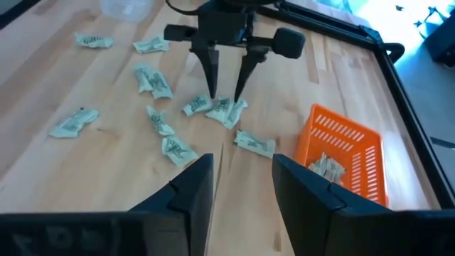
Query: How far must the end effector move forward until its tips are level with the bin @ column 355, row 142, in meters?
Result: approximately 0.230 meters
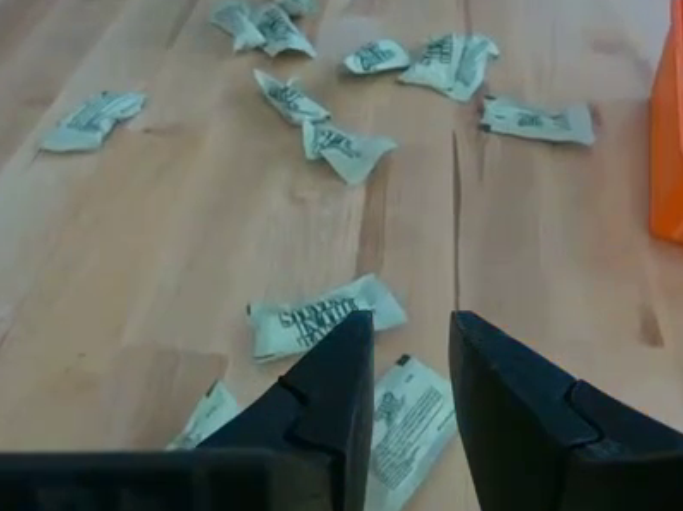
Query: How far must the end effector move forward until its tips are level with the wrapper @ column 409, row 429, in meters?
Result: approximately 0.067 meters
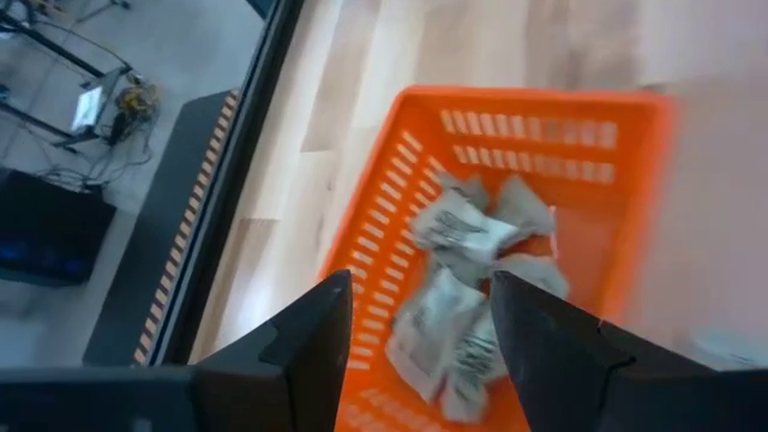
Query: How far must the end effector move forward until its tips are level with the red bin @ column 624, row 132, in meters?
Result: approximately 0.048 meters
